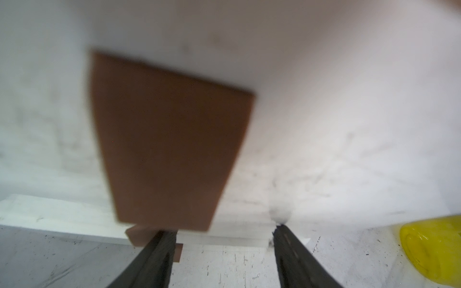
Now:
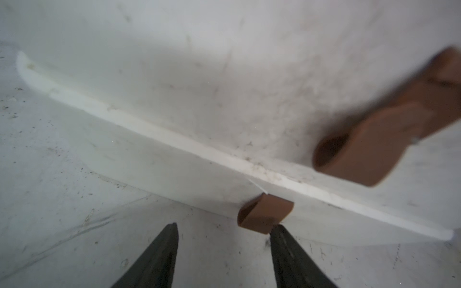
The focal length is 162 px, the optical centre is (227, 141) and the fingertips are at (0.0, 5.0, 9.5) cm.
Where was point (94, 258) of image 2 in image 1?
out of view
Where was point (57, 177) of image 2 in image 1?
[27, 247]
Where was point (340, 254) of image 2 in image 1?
[261, 257]
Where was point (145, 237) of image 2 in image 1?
[97, 277]
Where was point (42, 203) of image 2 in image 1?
[17, 269]
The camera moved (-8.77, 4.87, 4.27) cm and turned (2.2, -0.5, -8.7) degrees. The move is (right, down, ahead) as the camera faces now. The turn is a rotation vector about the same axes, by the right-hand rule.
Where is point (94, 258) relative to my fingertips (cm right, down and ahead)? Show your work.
In image 1: out of view, so can't triangulate
Estimated depth ≈ 9.9 cm
Right of the camera ≈ -8.1 cm
Down from the camera ≈ 6.7 cm
Offset = (right, down, depth) - fingertips = (-8.1, 6.7, 9.9) - (0.0, 5.0, 9.5) = (-8.1, 1.7, 0.4) cm
If I closed now, would that point be between the fingertips? no
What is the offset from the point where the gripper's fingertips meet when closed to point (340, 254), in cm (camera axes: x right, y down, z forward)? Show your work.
In image 1: (261, 257)
Lens distortion: small
Without the rotation = (261, 257) rotated by (-2.2, 0.5, 8.7) degrees = (245, 271)
Parallax in x = 245 - 340 = -95 px
Pixels from centre = 245 - 227 = 18 px
Depth = (focal length × move right - pixels from centre × move ahead) / parallax = (162 × (-8.77) - 18 × 4.27) / (-95) = (-1420.74 - 76.86) / (-95) = -1497.6 / (-95) = 15.8 cm
Right of the camera ≈ 11.1 cm
Down from the camera ≈ 10.4 cm
Offset = (right, down, depth) - fingertips = (11.1, 10.4, 15.8) - (0.0, 5.0, 9.5) = (11.1, 5.4, 6.3) cm
If I closed now, would that point be between the fingertips? no
